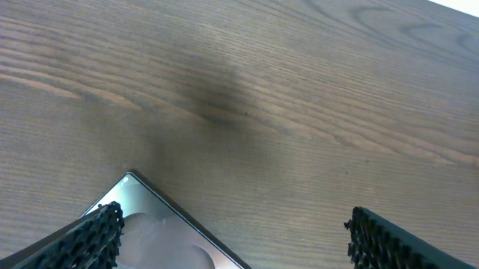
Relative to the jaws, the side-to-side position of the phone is 2.7 inches to the left.
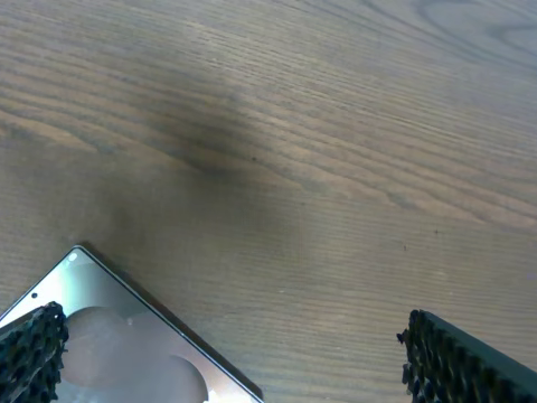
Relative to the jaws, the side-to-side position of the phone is 2.6 inches to the left.
